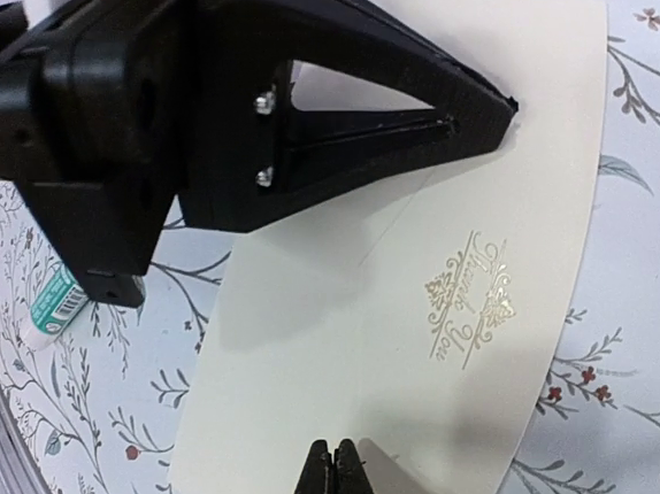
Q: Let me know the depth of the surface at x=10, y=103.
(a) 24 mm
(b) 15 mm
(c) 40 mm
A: c
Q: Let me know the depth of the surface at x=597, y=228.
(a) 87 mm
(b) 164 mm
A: a
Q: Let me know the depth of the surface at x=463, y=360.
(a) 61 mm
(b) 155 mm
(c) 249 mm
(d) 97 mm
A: d
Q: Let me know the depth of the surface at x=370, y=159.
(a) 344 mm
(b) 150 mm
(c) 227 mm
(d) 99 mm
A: d
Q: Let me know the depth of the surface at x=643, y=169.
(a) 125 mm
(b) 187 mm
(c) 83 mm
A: c
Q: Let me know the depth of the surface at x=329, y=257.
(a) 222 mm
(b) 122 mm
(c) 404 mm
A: b
